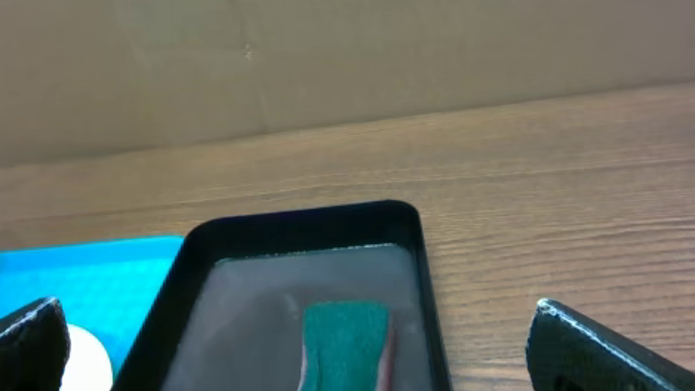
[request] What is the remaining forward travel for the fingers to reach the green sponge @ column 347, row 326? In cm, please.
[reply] 14.5
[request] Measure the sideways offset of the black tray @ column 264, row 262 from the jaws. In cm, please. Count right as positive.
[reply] -2.7
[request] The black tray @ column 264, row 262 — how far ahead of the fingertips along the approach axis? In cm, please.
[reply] 25.5
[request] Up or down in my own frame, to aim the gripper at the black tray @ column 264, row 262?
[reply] down
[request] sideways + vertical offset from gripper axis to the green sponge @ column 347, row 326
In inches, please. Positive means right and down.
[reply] (+1.2, +5.7)
